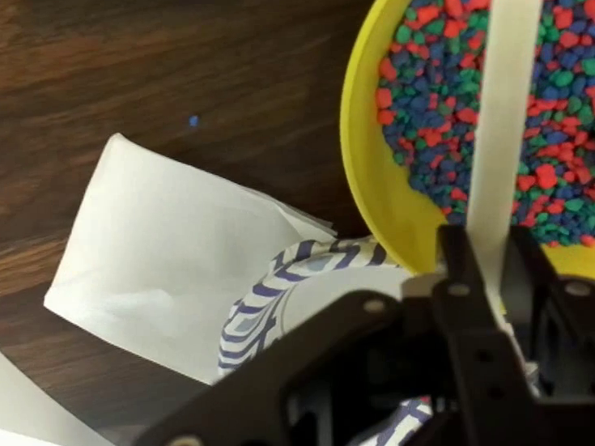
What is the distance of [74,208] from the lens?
0.318 meters

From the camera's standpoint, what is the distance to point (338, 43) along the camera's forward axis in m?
0.263

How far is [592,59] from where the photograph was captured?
0.735 feet

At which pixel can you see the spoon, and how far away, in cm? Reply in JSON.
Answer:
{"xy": [503, 110], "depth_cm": 13.8}

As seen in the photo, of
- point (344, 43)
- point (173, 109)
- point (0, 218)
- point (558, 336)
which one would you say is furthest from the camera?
point (0, 218)

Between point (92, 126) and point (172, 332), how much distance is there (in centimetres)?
11.8

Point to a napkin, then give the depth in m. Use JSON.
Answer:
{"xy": [176, 257], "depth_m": 0.316}

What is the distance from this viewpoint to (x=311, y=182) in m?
0.300

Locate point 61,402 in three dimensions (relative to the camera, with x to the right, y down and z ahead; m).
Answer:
(-0.143, 0.110, 0.391)

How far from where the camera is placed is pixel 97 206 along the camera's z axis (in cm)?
29.7

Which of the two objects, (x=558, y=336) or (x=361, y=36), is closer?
(x=558, y=336)

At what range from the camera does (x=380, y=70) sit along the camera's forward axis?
22.3 cm

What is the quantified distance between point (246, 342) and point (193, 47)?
144mm

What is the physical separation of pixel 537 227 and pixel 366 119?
0.336 feet

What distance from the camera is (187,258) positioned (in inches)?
12.47

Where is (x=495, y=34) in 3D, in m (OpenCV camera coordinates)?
(0.045, -0.043, 0.130)

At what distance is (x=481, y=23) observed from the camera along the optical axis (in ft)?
0.725

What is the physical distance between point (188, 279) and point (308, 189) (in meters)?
0.080
